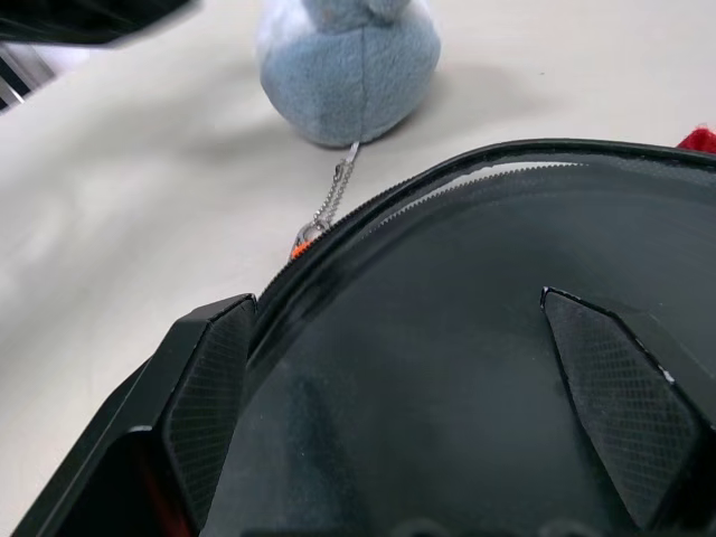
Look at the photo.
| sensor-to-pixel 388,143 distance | 204 mm. |
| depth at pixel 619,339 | 74 mm. |
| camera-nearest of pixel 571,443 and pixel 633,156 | Pixel 571,443. |
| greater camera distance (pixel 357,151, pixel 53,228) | Pixel 53,228. |
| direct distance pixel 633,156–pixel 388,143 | 104 mm. |
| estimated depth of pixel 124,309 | 190 mm. |
